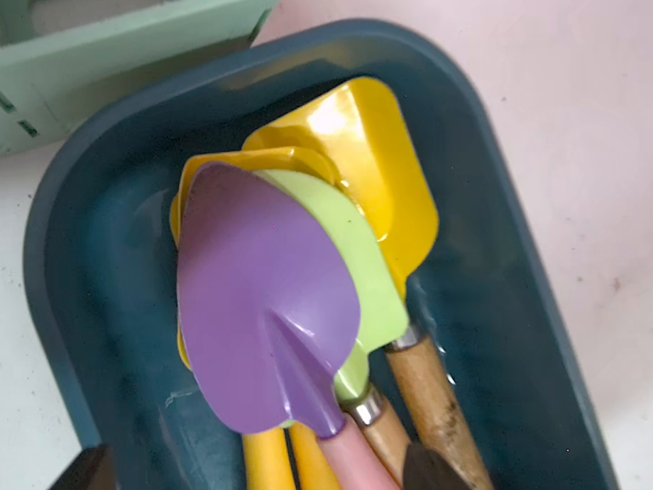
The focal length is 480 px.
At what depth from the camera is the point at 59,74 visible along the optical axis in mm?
117

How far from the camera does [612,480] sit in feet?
0.674

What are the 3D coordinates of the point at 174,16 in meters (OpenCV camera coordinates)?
(-0.040, -0.055, 0.114)

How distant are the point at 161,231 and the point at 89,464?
0.401ft

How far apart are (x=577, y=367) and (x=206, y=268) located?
143mm

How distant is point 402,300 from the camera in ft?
0.689

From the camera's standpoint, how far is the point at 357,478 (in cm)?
19.0

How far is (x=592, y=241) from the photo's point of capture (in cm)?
29.2

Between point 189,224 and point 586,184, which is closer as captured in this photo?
point 189,224

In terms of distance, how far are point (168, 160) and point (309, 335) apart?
0.091 m

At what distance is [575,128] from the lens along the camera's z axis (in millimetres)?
288

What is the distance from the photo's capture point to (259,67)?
0.147 m

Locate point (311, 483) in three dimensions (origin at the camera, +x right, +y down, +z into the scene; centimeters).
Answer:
(-0.9, 9.1, 20.4)

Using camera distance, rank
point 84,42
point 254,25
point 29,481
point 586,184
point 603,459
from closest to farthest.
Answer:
point 84,42 → point 254,25 → point 29,481 → point 603,459 → point 586,184

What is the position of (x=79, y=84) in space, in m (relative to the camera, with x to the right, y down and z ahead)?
(-0.075, -0.045, 0.131)

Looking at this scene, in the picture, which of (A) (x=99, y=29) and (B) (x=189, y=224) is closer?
(A) (x=99, y=29)

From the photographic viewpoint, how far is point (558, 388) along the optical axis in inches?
8.03

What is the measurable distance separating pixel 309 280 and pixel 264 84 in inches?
2.63

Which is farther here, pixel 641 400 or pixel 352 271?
pixel 641 400

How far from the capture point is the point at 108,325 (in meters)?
0.181

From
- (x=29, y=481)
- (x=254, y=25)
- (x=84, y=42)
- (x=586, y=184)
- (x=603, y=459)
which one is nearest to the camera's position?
(x=84, y=42)

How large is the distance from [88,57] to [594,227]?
277 millimetres

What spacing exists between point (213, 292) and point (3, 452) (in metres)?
0.111
